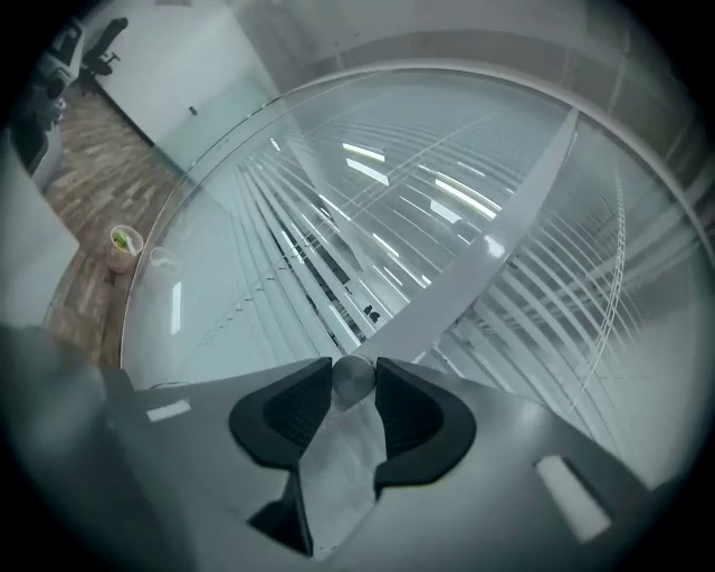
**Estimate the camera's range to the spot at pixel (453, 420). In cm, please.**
4.6 cm.

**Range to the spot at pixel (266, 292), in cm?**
Approximately 20.9 cm.

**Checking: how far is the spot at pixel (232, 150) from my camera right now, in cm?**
About 59.0 cm.

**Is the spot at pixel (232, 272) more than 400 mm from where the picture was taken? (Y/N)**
N

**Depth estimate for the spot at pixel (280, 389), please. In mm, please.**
The camera is 64 mm from the spot at pixel (280, 389).

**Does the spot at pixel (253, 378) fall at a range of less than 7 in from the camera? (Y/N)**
Y

